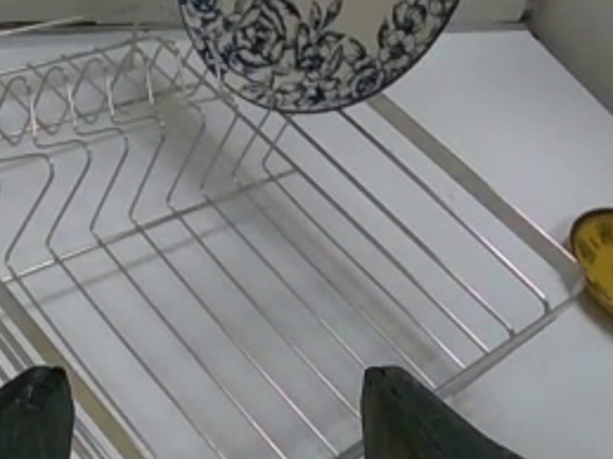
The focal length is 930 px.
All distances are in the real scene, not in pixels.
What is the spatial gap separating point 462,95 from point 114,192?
0.386 metres

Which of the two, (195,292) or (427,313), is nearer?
(195,292)

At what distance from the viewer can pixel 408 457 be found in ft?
0.357

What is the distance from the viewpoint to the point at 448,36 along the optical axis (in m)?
0.955

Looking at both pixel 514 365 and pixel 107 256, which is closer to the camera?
pixel 107 256

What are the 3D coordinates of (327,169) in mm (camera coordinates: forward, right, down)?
(725, 16, -46)

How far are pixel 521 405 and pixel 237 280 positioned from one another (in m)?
0.205

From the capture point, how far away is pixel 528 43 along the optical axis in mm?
1006

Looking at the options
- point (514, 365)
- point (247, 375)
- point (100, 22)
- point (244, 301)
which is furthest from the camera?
point (100, 22)

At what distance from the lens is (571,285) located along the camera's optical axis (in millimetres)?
568

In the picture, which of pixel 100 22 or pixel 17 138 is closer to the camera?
pixel 17 138

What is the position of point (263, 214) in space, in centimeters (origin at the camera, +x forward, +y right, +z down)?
(66.3, -3.1, -1.0)

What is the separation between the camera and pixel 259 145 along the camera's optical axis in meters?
0.718

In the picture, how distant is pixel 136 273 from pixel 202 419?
11.3 centimetres

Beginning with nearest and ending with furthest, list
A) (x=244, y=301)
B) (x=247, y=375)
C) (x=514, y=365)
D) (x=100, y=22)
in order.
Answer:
1. (x=247, y=375)
2. (x=244, y=301)
3. (x=514, y=365)
4. (x=100, y=22)

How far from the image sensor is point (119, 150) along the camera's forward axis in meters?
0.659

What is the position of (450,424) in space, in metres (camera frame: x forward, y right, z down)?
(0.112, 0.017, 0.024)

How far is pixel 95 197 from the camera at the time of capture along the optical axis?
61.7 centimetres

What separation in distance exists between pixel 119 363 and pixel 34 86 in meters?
0.254

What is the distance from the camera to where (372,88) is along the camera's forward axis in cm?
59.3

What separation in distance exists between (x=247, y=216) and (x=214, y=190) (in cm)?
3.1

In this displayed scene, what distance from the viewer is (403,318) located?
632mm

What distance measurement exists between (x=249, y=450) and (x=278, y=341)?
86 millimetres
